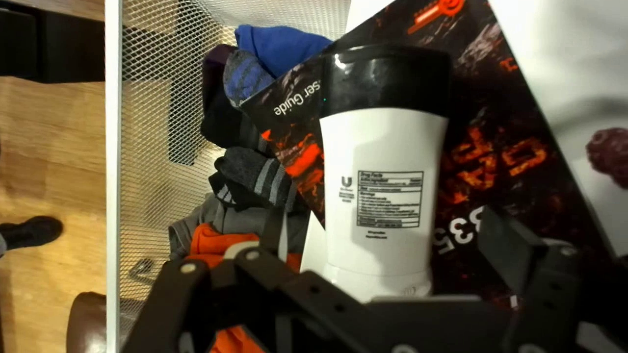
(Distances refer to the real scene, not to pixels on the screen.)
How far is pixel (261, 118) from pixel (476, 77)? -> Roughly 12.3 cm.
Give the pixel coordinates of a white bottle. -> (382, 156)
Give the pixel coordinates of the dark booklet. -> (483, 152)
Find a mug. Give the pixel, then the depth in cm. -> No mug visible.
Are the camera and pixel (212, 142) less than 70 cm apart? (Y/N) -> Y.
